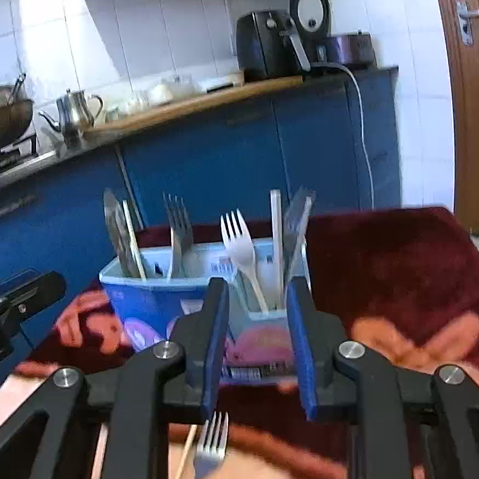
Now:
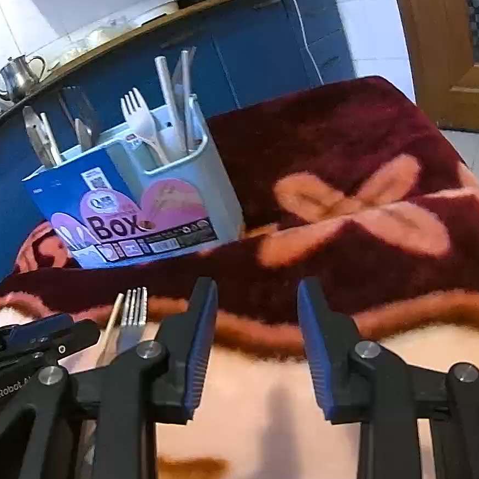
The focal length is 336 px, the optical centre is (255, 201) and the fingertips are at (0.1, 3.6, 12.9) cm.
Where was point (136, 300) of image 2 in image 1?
[216, 423]
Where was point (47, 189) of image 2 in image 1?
[133, 300]
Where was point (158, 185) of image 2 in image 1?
[260, 328]
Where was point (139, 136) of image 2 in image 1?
[235, 262]
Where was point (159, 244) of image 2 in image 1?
[240, 371]
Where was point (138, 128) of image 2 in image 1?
[237, 255]
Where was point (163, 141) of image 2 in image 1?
[259, 273]
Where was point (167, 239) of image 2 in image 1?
[250, 368]
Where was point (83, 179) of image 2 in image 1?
[181, 305]
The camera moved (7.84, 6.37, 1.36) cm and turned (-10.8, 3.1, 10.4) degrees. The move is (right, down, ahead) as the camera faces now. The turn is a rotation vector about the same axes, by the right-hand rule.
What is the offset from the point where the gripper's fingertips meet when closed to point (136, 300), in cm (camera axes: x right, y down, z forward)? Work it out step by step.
In image 1: (216, 423)
Lens distortion: too large to triangulate
Depth by eye ≈ 24.9 cm
Right of the camera ≈ -9.5 cm
Down from the camera ≈ 7.9 cm
From the fingertips = (right, down, depth) - fingertips = (-9.5, 7.9, 24.9) - (0.1, 3.6, 12.9) = (-9.6, 4.3, 12.0) cm
Between the fingers? no
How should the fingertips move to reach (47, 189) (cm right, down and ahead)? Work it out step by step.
In image 1: (133, 300)
Lens distortion: too large to triangulate
Depth by eye ≈ 26.1 cm
Right of the camera ≈ -18.7 cm
Down from the camera ≈ -1.1 cm
From the fingertips = (right, down, depth) - fingertips = (-18.7, -1.1, 26.1) - (0.1, 3.6, 12.9) = (-18.8, -4.7, 13.2) cm
Between the fingers? no
